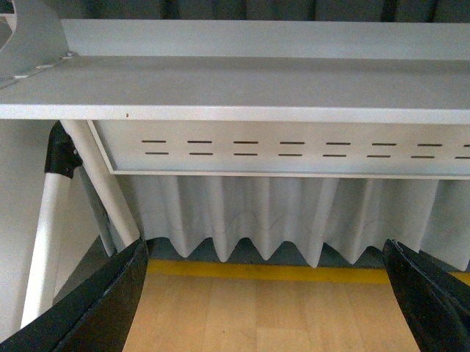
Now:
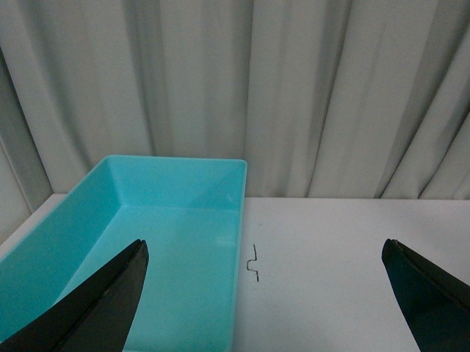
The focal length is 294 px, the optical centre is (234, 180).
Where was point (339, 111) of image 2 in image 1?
hidden
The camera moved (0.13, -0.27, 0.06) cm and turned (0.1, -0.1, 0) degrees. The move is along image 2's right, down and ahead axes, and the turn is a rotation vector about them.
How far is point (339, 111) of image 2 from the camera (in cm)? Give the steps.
In image 1: hidden, so can't triangulate
Depth by eye ~ 46.3 cm
